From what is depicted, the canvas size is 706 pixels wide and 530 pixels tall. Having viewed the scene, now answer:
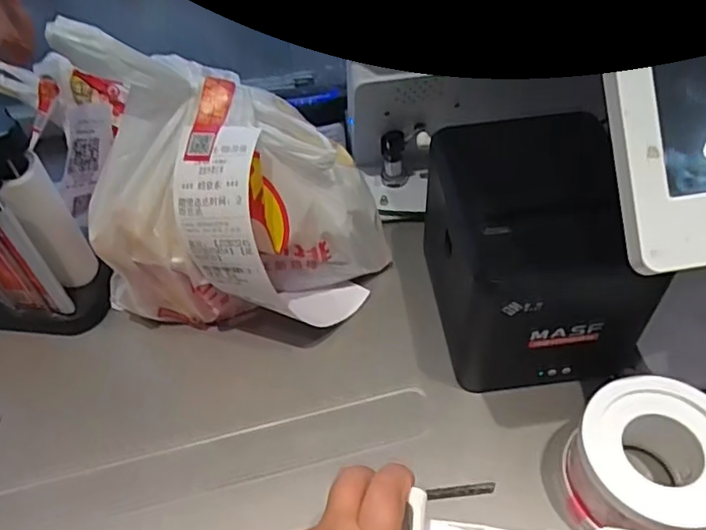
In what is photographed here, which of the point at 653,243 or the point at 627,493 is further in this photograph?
the point at 627,493

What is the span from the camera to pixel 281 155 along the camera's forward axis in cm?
42.0

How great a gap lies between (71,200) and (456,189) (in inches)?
12.37

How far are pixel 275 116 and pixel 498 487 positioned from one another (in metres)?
0.290

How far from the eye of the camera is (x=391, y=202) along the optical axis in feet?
1.857

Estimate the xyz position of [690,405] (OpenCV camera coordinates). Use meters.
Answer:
(0.200, 0.083, 0.364)

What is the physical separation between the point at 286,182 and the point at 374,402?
166mm

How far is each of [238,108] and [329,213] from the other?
0.096 m

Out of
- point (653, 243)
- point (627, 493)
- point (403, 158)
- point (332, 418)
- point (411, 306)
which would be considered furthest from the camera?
point (403, 158)

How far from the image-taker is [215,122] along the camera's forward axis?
40.2cm

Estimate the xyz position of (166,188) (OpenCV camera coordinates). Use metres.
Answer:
(-0.123, -0.050, 0.402)

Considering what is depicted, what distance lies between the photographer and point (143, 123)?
409 mm

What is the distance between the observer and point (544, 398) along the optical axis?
436mm

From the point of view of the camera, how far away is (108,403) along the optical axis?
0.521 m

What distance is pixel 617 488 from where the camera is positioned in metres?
0.339

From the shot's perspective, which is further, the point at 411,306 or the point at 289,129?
the point at 411,306

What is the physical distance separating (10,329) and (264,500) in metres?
0.278

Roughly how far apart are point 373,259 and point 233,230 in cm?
14.8

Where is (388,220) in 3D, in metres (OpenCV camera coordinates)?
(0.032, -0.040, 0.551)

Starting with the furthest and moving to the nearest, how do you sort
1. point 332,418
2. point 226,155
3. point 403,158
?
point 403,158
point 332,418
point 226,155

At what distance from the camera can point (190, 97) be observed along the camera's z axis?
40.4 centimetres

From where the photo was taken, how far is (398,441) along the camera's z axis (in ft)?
1.375

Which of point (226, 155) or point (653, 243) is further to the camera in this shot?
point (226, 155)
